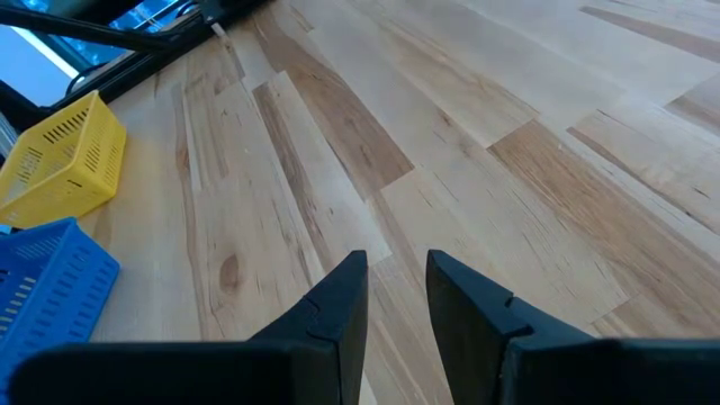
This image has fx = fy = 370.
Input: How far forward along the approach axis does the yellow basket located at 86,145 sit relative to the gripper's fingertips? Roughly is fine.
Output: 11 in
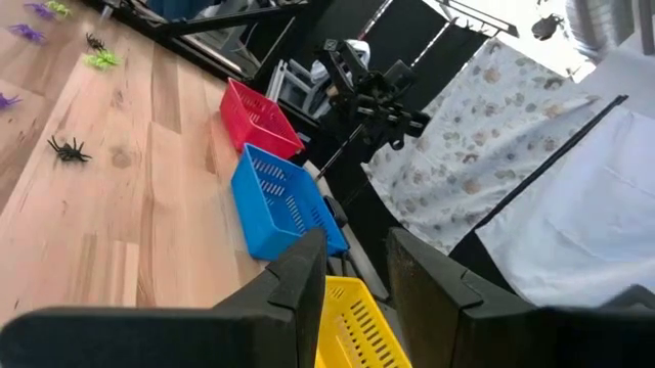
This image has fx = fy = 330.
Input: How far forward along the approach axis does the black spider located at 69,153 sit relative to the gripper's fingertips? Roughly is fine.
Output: 8 in
